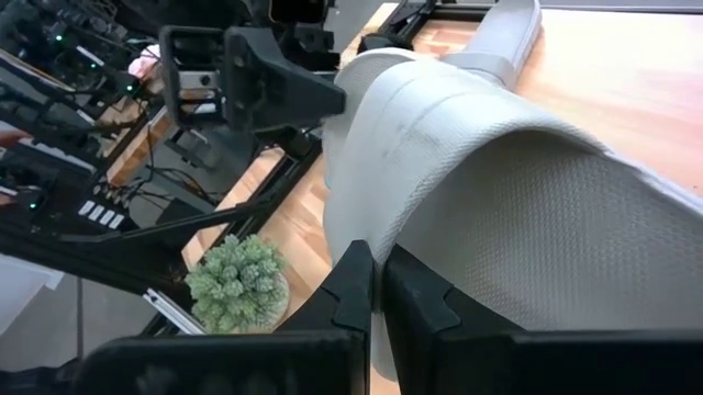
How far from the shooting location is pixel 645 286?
0.115 metres

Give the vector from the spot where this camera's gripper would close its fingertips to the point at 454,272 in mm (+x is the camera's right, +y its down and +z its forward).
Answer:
(33, 14, 40)

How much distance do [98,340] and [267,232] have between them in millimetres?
2633

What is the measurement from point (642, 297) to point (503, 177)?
0.193 ft

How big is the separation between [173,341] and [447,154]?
7.4 cm

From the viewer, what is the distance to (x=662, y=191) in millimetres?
106

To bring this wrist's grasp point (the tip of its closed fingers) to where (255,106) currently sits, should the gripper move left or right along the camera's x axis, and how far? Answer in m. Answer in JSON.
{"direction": "left", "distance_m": 0.065}

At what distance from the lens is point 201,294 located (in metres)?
0.476

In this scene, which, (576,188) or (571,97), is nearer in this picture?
(576,188)

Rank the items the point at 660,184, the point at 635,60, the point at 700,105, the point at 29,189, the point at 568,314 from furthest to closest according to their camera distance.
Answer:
1. the point at 29,189
2. the point at 635,60
3. the point at 700,105
4. the point at 568,314
5. the point at 660,184

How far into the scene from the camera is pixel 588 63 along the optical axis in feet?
1.363

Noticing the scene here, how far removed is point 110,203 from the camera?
5.103 feet

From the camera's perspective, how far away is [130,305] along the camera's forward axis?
8.222 ft

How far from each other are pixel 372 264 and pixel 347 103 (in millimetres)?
113

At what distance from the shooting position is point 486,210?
0.144 metres

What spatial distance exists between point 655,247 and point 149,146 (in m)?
1.637

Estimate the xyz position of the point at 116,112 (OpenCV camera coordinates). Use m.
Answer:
(-1.160, -0.406, 1.770)

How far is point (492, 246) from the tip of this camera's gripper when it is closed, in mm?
60

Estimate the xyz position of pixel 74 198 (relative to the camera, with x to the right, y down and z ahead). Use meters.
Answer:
(-1.147, 0.019, 1.474)

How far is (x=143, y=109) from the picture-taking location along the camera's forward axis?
152.1cm

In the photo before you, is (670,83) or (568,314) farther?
(670,83)

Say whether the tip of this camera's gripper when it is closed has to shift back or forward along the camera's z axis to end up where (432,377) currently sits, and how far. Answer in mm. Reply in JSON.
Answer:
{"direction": "back", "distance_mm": 45}

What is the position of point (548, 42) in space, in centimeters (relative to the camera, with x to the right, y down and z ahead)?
(26.1, -19.8, 46.3)

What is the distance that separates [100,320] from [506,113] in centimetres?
330.4

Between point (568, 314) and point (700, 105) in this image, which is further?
point (700, 105)

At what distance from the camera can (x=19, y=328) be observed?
3.377m

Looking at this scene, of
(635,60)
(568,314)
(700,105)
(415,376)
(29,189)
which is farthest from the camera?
(29,189)
